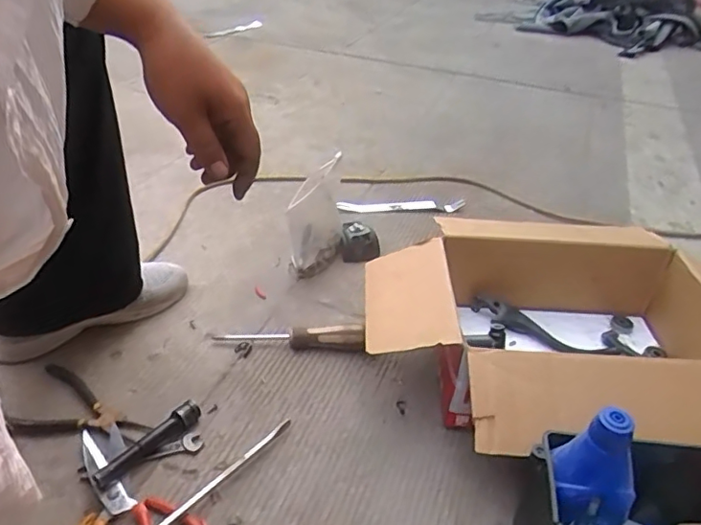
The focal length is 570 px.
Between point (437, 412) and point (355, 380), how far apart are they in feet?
0.363

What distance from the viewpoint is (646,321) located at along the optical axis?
90.0 centimetres

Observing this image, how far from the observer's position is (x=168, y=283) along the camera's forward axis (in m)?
0.828

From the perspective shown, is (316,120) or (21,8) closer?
(21,8)

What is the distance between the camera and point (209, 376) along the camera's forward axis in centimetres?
71.4

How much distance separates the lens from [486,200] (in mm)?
1301

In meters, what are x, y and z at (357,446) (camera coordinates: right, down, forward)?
(0.008, 0.211, 0.650)

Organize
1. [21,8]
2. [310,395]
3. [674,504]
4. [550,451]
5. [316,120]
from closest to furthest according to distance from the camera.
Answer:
[21,8] → [550,451] → [674,504] → [310,395] → [316,120]

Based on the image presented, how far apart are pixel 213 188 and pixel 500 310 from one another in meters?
0.587

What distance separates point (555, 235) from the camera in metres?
0.946

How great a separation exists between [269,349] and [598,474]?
0.436m

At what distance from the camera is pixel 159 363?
726mm

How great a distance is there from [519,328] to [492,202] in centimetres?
51.2

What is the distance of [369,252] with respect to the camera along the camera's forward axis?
983 mm

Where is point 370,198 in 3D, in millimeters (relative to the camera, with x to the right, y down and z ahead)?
(41, -132, 1179)

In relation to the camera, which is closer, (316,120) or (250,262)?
(250,262)

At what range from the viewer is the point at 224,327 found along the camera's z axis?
0.792 meters

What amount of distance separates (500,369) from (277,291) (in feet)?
1.319

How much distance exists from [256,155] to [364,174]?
80.7 centimetres

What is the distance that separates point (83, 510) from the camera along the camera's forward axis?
0.571m

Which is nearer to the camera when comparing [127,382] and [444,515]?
[444,515]

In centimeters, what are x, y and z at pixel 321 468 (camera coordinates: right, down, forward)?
(-3.2, 22.6, 62.2)

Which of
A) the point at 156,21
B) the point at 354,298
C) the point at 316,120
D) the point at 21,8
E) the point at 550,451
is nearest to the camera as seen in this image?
the point at 21,8
